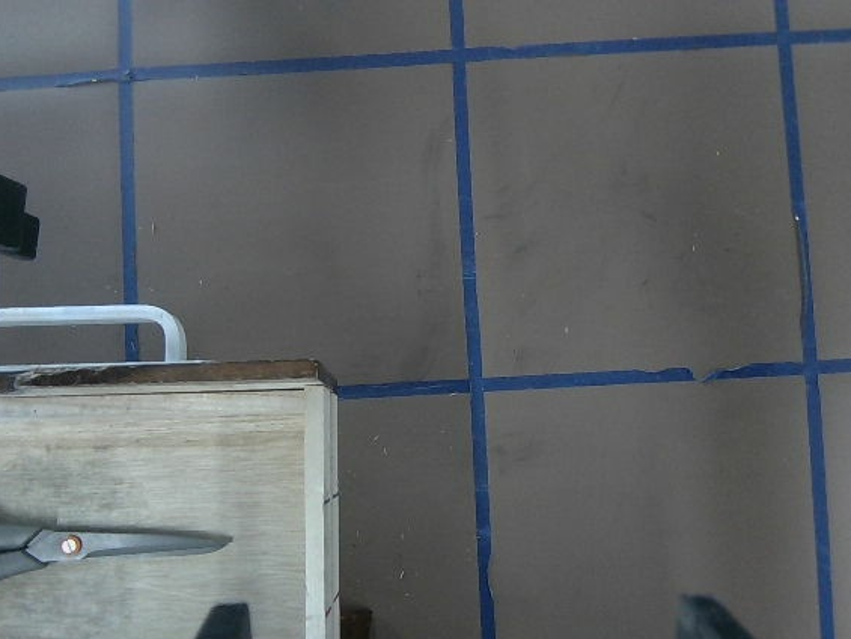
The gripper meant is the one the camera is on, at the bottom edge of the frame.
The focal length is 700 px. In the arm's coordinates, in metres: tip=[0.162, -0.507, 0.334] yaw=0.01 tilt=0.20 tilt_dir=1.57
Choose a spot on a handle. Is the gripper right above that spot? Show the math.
Handle: pixel (113, 312)
Where the gripper would land: (429, 493)
Gap right in the picture ≈ -0.161 m
Gap up in the picture ≈ 0.108 m
Picture right, in the arm's axes = (cos(yaw), sin(yaw)) = (cos(0.01), sin(0.01)) = (1.000, 0.010)
Picture up, in the arm's axes = (-sin(yaw), cos(yaw)) = (-0.010, 1.000)
Move = gap right × picture right + gap up × picture up = -0.161 × (1.000, 0.010) + 0.108 × (-0.010, 1.000) = (-0.162, 0.106) m
New position = tip + move = (0.162, -0.507) + (-0.162, 0.106) = (0.000, -0.401) m
Distance to move = √((-0.162)² + 0.106²) = 0.194 m
Lined up (within 0.02 m)? 0.194 ≥ 0.02, so no
